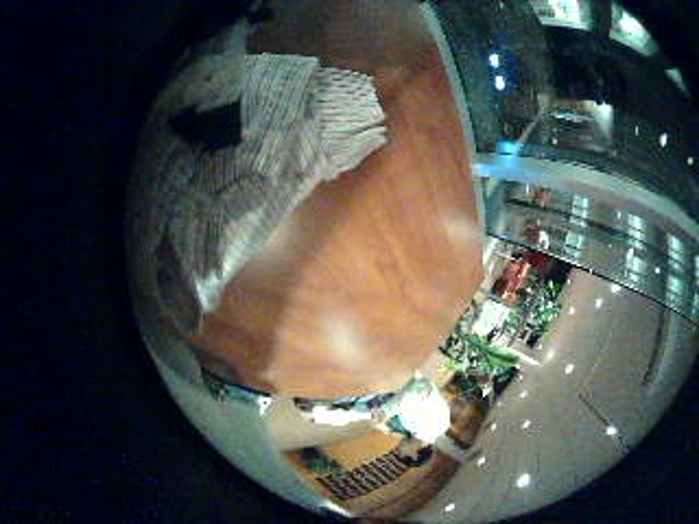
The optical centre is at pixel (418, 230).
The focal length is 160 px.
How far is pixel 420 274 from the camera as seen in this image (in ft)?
1.074

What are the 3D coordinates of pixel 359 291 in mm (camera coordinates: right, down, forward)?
(-90, 91, 229)

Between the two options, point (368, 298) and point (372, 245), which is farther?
point (368, 298)

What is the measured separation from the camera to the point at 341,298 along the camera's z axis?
21.0 cm

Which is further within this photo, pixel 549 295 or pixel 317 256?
pixel 549 295

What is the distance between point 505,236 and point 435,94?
118.2 centimetres

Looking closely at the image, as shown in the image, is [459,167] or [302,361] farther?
[459,167]

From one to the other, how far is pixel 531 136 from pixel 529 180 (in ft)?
0.660

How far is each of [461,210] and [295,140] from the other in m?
0.334

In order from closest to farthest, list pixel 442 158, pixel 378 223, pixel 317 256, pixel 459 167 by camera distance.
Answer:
1. pixel 317 256
2. pixel 378 223
3. pixel 442 158
4. pixel 459 167

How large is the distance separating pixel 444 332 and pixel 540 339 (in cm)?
698.3

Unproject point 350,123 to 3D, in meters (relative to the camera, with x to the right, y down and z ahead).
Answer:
(-0.070, -0.109, 0.140)

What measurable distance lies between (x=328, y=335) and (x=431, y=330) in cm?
35.2

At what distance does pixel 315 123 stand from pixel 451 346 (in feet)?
4.468

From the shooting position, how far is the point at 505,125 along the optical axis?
1.860 feet

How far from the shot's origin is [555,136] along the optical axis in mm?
458

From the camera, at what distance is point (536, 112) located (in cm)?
43.8

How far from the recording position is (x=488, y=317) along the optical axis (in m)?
3.950

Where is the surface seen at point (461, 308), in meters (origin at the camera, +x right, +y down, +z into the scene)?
(0.172, 0.316, 0.612)

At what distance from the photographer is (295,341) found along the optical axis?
168 millimetres

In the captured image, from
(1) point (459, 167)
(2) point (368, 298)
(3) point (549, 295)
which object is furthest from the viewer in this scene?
(3) point (549, 295)

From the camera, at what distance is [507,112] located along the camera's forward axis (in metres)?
0.515

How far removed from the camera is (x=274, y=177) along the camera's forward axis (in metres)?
0.097
